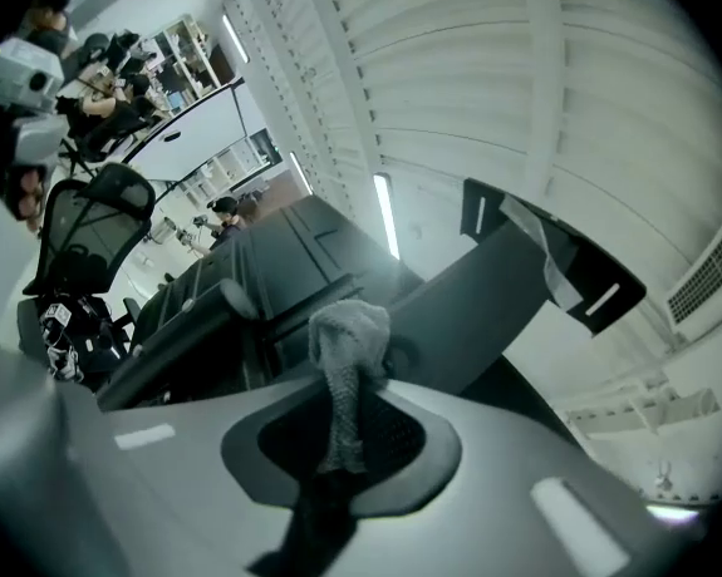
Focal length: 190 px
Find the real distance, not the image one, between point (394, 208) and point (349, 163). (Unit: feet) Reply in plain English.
Measured point to point, point (394, 208) and point (349, 163) are 5.2 feet apart.

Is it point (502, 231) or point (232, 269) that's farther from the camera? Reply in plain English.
Comparing how far point (502, 231) and point (232, 269) are from the camera, the farther is point (232, 269).

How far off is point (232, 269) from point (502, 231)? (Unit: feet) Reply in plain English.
The Euclidean distance from point (502, 231) to point (232, 269) measures 1.1 feet.

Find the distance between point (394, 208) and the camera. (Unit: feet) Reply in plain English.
Measured from the camera, point (394, 208) is 5.8 feet away.

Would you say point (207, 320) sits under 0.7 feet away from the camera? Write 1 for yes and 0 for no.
1

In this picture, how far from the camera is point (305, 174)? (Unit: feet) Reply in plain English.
The camera's distance to point (305, 174) comes out to 13.0 feet.

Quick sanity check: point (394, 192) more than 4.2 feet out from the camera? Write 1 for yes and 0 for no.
1

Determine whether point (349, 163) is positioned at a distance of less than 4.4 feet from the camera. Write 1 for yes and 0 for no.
0

